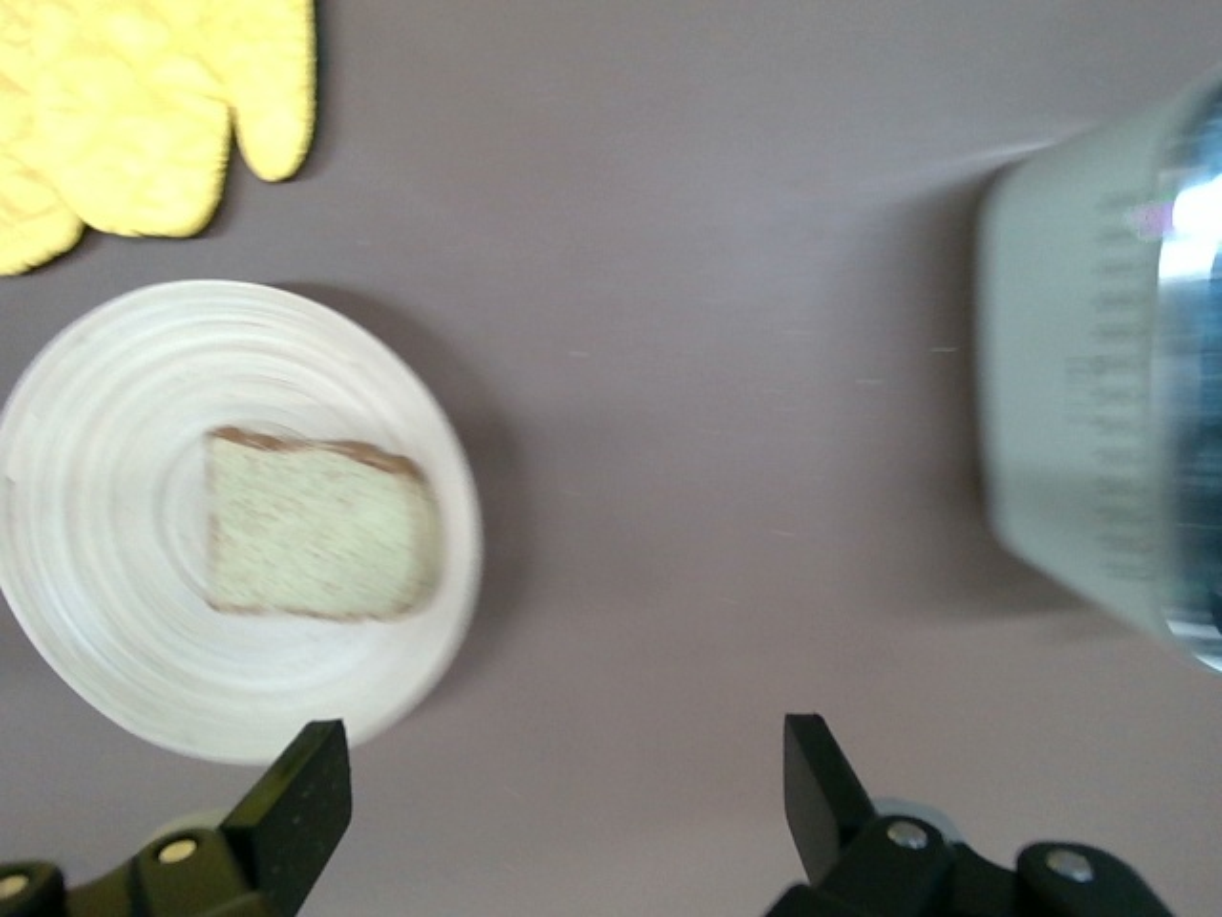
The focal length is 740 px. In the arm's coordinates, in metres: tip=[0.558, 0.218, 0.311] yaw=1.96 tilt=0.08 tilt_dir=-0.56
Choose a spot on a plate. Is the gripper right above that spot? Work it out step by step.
Plate: pixel (115, 575)
Spot straight below the gripper: (624, 476)
Gap right in the image ≈ -0.329 m
Gap up in the image ≈ -0.061 m
Image right, in the arm's axes = (cos(yaw), sin(yaw)) = (cos(1.96), sin(1.96)) = (-0.379, 0.925)
Image up, in the arm's axes = (-sin(yaw), cos(yaw)) = (-0.925, -0.379)
Move = gap right × image right + gap up × image up = -0.329 × (-0.379, 0.925) + (-0.061) × (-0.925, -0.379) = (0.181, -0.281) m
New position = tip + move = (0.558, 0.218) + (0.181, -0.281) = (0.739, -0.063) m
Distance to move = √(0.181² + (-0.281)²) = 0.334 m
Lined up (within 0.02 m)? 0.334 ≥ 0.02, so no
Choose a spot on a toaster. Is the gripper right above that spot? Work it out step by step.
Toaster: pixel (1108, 440)
Spot straight below the gripper: (624, 476)
Gap right in the image ≈ 0.212 m
Gap up in the image ≈ 0.043 m
Image right, in the arm's axes = (cos(yaw), sin(yaw)) = (cos(1.96), sin(1.96)) = (-0.379, 0.925)
Image up, in the arm's axes = (-sin(yaw), cos(yaw)) = (-0.925, -0.379)
Move = gap right × image right + gap up × image up = 0.212 × (-0.379, 0.925) + 0.043 × (-0.925, -0.379) = (-0.120, 0.180) m
New position = tip + move = (0.558, 0.218) + (-0.120, 0.180) = (0.438, 0.398) m
Distance to move = √((-0.120)² + 0.180²) = 0.216 m
Lined up (within 0.02 m)? 0.216 ≥ 0.02, so no
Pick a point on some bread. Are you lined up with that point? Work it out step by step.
Bread: pixel (316, 522)
Spot straight below the gripper: (624, 476)
Gap right in the image ≈ -0.192 m
Gap up in the image ≈ -0.025 m
Image right, in the arm's axes = (cos(yaw), sin(yaw)) = (cos(1.96), sin(1.96)) = (-0.379, 0.925)
Image up, in the arm's axes = (-sin(yaw), cos(yaw)) = (-0.925, -0.379)
Move = gap right × image right + gap up × image up = -0.192 × (-0.379, 0.925) + (-0.025) × (-0.925, -0.379) = (0.096, -0.168) m
New position = tip + move = (0.558, 0.218) + (0.096, -0.168) = (0.654, 0.050) m
Distance to move = √(0.096² + (-0.168)²) = 0.193 m
Lined up (within 0.02 m)? 0.193 ≥ 0.02, so no
